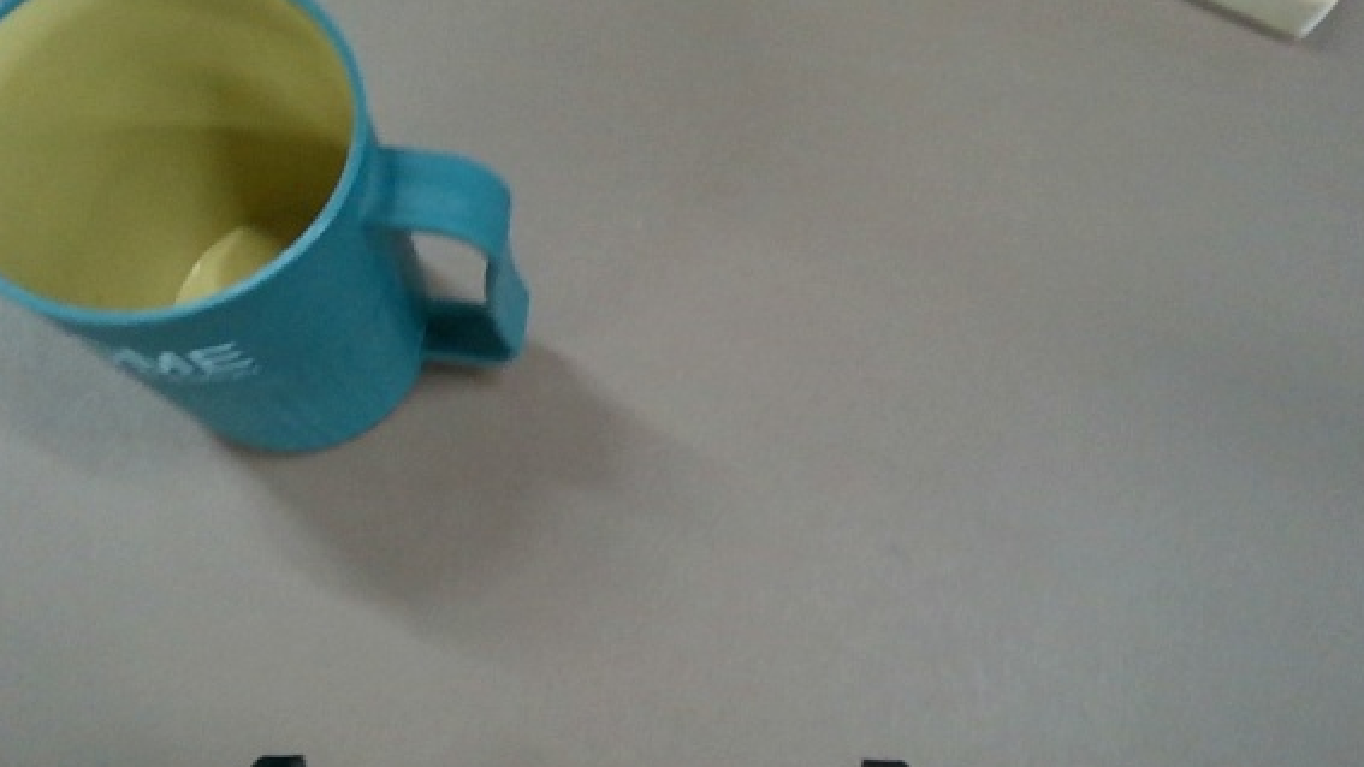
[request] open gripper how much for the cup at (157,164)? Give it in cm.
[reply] Close to 7.2 cm.
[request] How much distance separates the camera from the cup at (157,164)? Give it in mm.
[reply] It's about 233 mm away.
